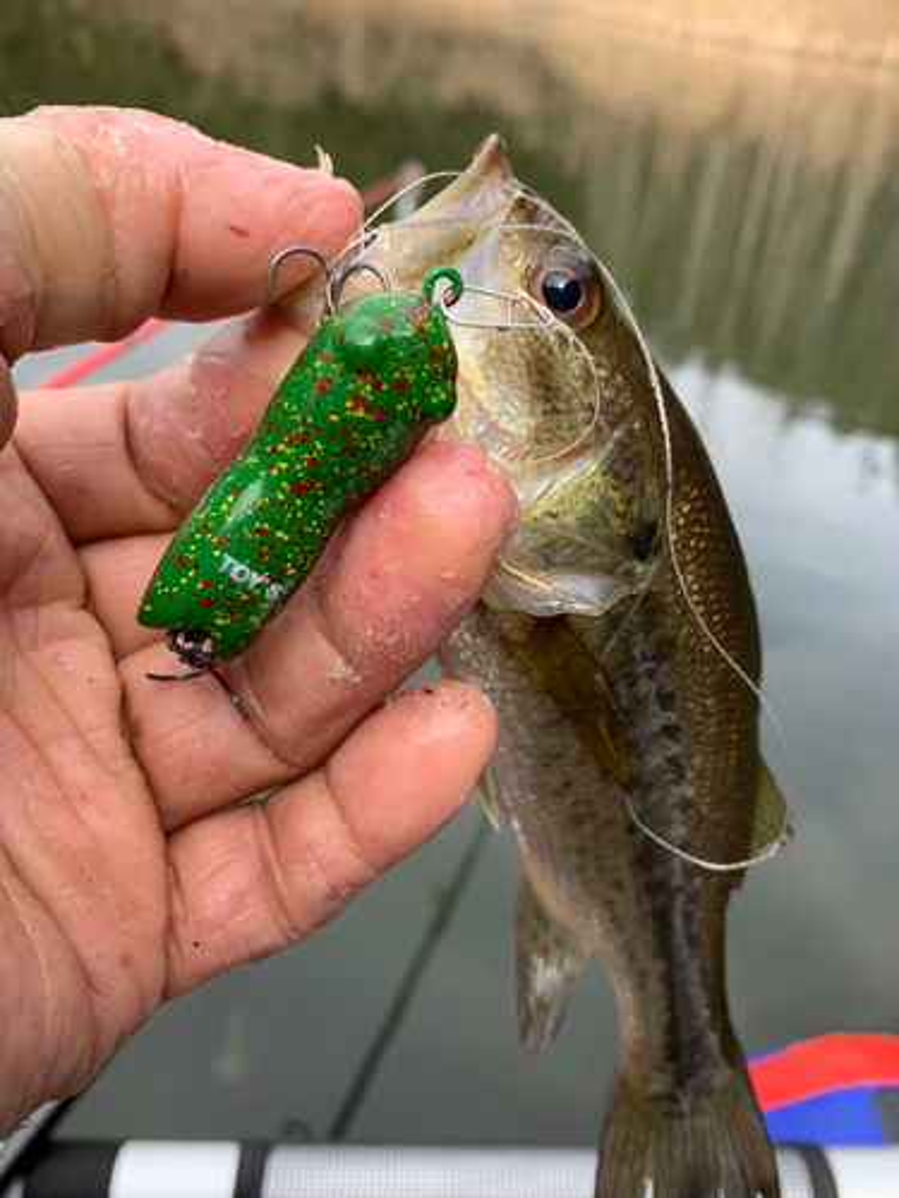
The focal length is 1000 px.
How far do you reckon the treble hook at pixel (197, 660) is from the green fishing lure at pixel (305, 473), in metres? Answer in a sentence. Measured in 3D, the distance from the treble hook at pixel (197, 660) to the green fishing lure at pixel (305, 473) is 0.031 m.
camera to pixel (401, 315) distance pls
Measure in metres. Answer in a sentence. Seen from the camera, pixel (401, 315) lies at a depth of 0.123 m.
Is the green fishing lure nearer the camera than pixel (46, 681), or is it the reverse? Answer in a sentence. Depth-wise, of the green fishing lure and pixel (46, 681), the nearer is the green fishing lure.
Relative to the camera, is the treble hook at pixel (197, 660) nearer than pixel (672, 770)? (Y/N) Y.
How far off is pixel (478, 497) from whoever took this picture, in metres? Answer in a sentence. From the lens, pixel (478, 497) is about 0.132 m away.
